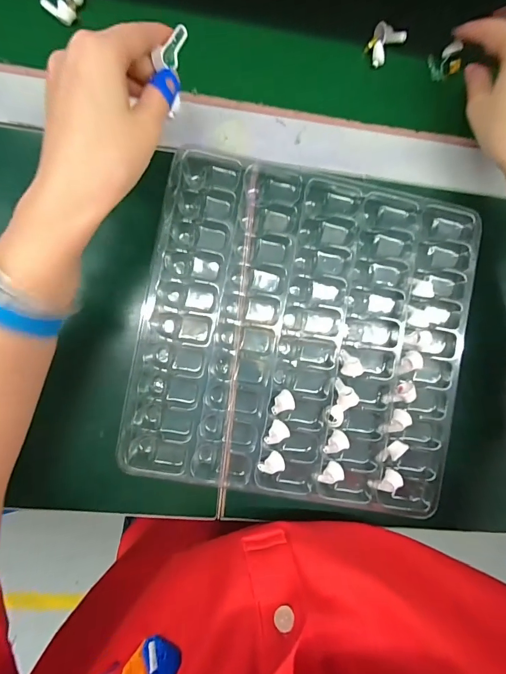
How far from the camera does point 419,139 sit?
12.68 inches

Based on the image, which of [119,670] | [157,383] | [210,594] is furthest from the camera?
[157,383]

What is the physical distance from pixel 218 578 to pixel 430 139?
386 millimetres

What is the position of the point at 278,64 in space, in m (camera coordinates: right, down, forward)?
(0.032, -0.339, 0.449)

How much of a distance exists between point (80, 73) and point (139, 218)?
15.7cm

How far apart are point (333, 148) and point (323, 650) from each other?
0.355 m

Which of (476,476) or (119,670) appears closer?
(119,670)

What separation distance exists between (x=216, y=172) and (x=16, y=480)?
0.287 meters

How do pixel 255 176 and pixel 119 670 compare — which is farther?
pixel 255 176

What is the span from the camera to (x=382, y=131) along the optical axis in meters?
0.318

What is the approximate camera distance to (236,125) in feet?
0.996

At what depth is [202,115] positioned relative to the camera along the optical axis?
294 mm

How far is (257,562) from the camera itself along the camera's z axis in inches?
8.89

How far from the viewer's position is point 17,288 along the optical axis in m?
0.192

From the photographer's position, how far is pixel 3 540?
1.862 ft

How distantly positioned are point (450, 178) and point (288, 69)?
262mm

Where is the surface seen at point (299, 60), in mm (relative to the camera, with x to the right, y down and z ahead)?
(57, -341, 444)

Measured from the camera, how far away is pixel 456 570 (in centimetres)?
23.4

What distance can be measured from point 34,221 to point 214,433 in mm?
192

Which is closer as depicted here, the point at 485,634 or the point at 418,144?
the point at 485,634

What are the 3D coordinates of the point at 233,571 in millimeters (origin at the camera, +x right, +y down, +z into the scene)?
(-12, 144, 222)

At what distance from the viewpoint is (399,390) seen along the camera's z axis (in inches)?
11.72

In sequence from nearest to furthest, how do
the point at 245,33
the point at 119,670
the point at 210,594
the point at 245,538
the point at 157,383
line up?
the point at 119,670 → the point at 210,594 → the point at 245,538 → the point at 157,383 → the point at 245,33
